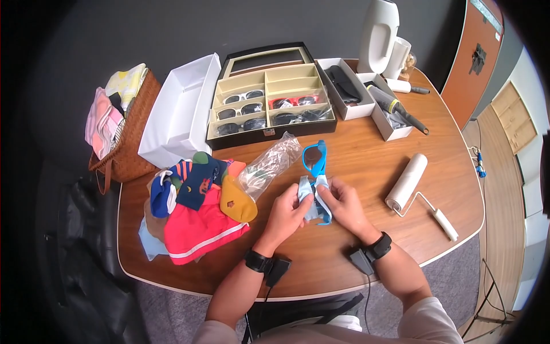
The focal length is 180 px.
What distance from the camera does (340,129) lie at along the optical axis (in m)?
0.46

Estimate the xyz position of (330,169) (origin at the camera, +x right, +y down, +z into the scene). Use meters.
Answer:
(0.108, -0.011, 0.413)

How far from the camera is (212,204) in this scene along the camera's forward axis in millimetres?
365

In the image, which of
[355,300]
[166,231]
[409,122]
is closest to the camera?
[166,231]

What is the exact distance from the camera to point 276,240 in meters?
0.31

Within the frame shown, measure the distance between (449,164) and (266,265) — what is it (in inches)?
24.11

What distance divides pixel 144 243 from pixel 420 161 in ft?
2.46

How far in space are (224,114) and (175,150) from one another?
0.19m

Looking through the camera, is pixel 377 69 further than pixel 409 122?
Yes

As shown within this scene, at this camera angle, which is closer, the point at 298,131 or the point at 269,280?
the point at 269,280

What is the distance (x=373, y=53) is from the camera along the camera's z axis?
405mm

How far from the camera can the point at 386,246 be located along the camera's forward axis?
28.0cm

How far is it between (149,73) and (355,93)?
72.3cm

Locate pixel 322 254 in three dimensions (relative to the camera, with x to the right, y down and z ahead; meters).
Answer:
(0.082, 0.171, 0.347)

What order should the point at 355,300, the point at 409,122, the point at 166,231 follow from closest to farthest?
1. the point at 166,231
2. the point at 409,122
3. the point at 355,300

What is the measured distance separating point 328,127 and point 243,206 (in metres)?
0.28

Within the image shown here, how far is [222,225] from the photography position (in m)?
0.38

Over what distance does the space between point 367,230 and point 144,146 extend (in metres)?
0.60

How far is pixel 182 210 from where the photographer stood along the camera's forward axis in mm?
319

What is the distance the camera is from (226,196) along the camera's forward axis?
0.37 m

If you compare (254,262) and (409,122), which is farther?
(409,122)

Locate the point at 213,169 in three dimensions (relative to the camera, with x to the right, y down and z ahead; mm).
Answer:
(-150, -12, 349)

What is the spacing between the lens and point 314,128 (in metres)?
0.43
